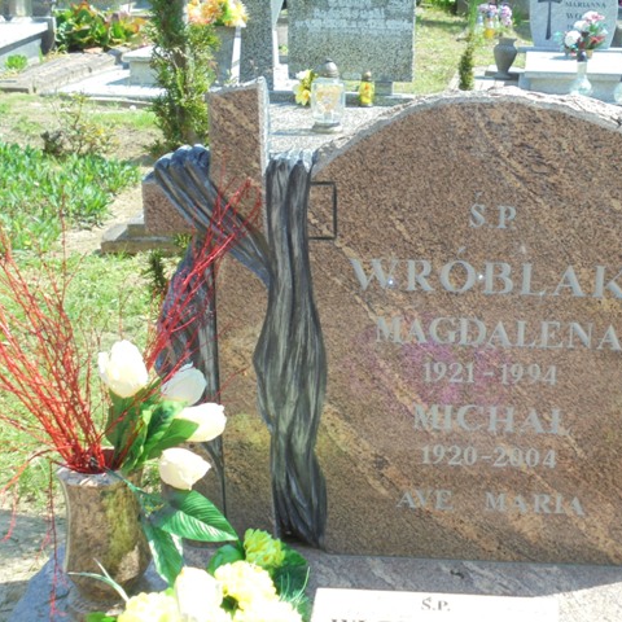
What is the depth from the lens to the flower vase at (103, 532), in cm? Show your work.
Edges: (100, 474), (110, 608)
Actual size across the line of sight ≈ 21.9 cm
Size in pixels = sqrt((110 - 100)^2 + (608 - 474)^2) = 134 px
Focal length ≈ 1030 px
Depth = focal length * actual size / size in pixels = 1030 * 21.9 / 134 = 168.3 cm
